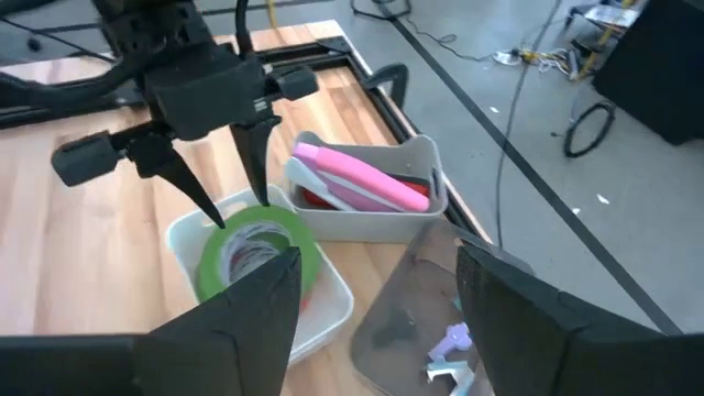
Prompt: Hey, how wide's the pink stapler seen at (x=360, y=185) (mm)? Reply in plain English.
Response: Just about 53 mm.

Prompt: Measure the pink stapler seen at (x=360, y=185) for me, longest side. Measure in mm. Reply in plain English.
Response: Roughly 154 mm.

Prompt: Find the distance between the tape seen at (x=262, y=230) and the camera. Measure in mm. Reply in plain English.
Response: 406 mm from the camera.

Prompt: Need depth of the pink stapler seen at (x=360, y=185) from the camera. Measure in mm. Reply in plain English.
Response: 427 mm, roughly.

